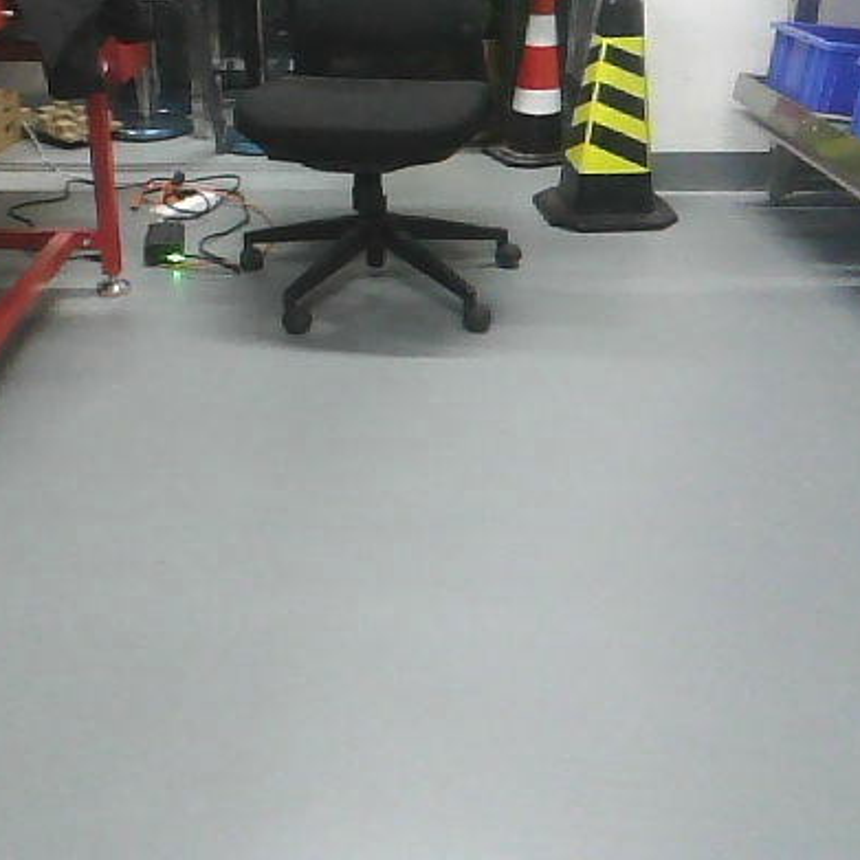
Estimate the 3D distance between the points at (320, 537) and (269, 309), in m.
0.890
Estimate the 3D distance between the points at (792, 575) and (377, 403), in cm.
78.1
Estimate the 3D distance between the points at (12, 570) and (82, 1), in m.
1.012
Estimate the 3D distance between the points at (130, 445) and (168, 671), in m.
0.563
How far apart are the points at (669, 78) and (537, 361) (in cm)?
122.6
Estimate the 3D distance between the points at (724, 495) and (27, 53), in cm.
164.4
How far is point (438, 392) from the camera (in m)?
2.022
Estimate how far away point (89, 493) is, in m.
1.753
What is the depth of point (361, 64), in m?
2.505
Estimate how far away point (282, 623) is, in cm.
144.9
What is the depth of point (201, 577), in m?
1.539
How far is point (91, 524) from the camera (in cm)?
166.8
